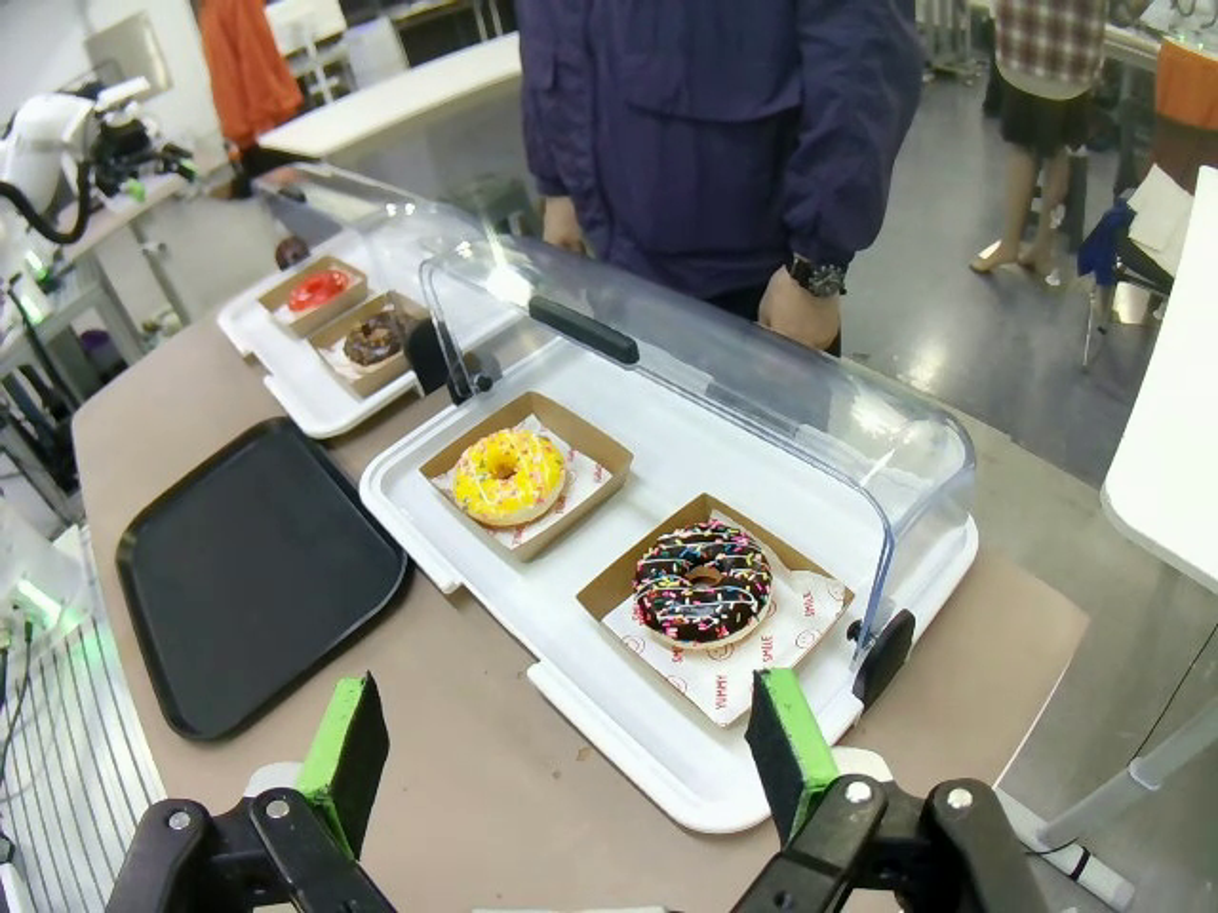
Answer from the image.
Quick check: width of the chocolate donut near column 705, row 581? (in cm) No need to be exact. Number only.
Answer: 9
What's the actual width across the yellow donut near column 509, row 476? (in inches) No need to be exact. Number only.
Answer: 4
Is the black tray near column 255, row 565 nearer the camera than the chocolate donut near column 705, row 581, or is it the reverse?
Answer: chocolate donut
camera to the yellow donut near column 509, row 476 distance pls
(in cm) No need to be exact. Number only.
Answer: 57
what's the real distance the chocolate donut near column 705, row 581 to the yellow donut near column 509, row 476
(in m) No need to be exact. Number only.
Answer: 0.20
